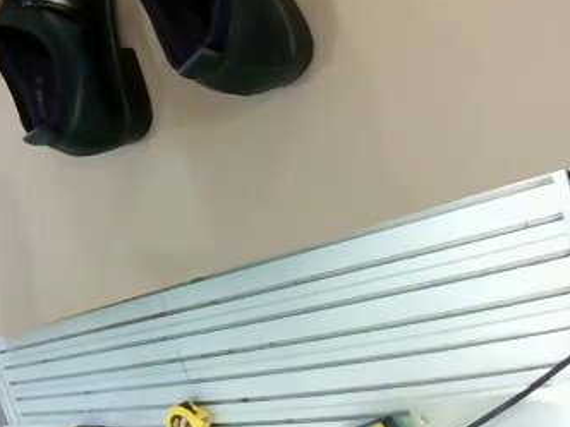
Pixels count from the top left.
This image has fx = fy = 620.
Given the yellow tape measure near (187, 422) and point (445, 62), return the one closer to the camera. Point (445, 62) is closest.
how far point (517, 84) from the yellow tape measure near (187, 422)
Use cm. Close to 57.1 centimetres.
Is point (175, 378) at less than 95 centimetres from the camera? yes
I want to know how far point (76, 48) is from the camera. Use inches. I'd estimate 17.4 inches.
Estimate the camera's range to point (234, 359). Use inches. 27.4 inches or so.
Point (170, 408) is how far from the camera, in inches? Point (170, 408) sits about 30.5 inches away.
